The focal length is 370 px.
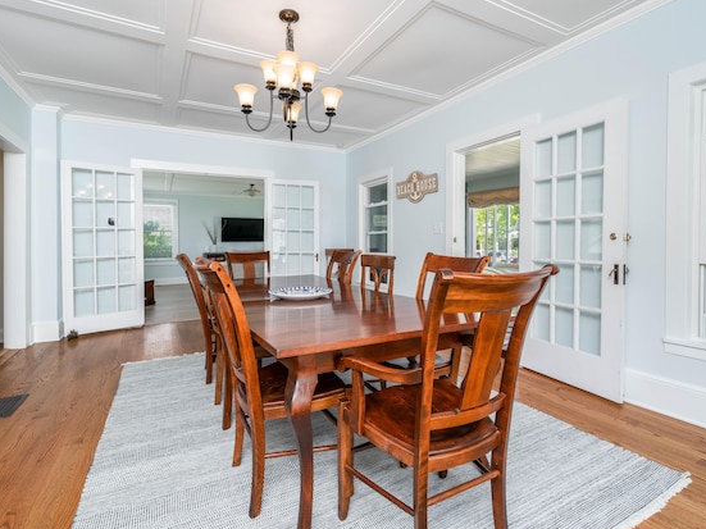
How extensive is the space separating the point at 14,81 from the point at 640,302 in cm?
527

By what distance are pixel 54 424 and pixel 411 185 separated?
3776 mm

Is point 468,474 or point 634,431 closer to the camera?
point 468,474

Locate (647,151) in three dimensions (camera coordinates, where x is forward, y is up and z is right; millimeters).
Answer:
(2314, 699, 1821)

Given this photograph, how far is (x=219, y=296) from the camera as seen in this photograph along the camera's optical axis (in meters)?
1.38

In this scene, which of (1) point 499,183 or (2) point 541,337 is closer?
(2) point 541,337

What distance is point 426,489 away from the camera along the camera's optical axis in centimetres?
104

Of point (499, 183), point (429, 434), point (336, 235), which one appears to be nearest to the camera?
point (429, 434)

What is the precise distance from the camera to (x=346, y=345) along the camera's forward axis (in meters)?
1.19

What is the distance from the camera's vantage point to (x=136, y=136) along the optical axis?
172 inches

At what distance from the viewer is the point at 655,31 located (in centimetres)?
227

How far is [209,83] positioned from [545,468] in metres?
3.75

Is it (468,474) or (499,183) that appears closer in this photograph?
(468,474)

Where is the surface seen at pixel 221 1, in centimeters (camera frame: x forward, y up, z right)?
(219, 159, -80)

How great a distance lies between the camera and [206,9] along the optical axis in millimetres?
2261

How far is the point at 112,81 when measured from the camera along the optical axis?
3220mm

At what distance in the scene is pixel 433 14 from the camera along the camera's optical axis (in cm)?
236

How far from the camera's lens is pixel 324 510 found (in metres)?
1.39

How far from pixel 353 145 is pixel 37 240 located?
4.02m

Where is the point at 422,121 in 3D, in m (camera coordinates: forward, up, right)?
(4.15, 1.62, 0.78)

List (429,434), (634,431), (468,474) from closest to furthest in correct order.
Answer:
(429,434)
(468,474)
(634,431)

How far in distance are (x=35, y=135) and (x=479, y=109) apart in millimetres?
4534

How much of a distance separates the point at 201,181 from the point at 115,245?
3717mm
